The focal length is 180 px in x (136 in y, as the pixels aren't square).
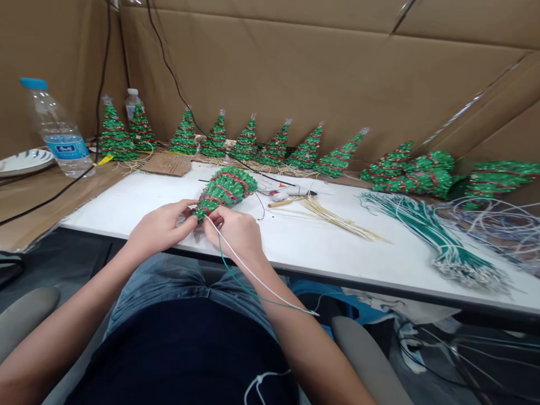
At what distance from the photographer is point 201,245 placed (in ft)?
0.839

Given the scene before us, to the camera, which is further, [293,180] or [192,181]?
[293,180]

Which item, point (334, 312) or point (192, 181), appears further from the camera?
point (334, 312)

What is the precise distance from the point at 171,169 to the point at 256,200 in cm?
25.8

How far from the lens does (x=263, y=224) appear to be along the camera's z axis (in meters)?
0.357

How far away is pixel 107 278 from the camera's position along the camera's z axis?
170 millimetres

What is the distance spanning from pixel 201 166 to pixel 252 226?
37.8 centimetres

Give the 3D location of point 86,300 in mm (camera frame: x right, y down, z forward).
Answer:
(-211, 158, 154)

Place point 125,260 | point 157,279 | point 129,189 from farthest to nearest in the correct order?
point 157,279
point 129,189
point 125,260

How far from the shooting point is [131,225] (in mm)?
243

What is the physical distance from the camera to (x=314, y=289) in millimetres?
678

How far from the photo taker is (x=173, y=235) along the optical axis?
215mm

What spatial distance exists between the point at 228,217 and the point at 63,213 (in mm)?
280

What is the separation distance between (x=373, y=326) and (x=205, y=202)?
1046 mm

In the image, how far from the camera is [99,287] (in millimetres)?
163

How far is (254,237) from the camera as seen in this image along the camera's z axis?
0.249 metres

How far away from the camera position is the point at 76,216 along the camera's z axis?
21.1cm

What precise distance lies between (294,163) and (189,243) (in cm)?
55.2

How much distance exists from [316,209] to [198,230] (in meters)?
0.290

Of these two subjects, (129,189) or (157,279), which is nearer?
(129,189)

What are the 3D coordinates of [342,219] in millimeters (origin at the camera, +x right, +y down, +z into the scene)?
(137, 47, 435)

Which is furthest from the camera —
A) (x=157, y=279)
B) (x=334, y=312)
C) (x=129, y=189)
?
(x=334, y=312)

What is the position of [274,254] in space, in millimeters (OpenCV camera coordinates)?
(5, 108, 296)
